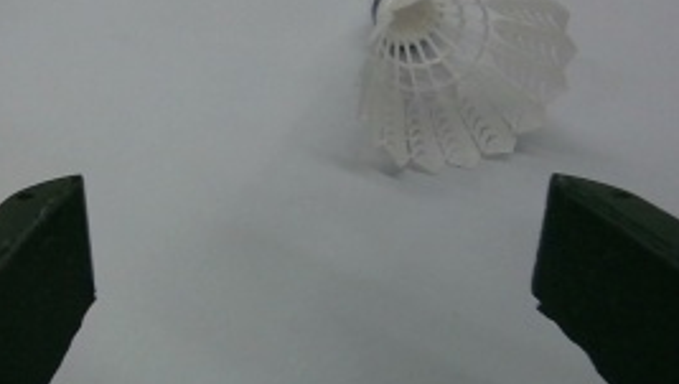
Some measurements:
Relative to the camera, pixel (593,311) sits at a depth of 9.3 cm.
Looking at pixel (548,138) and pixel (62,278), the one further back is pixel (548,138).
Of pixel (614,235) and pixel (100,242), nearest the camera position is pixel (614,235).
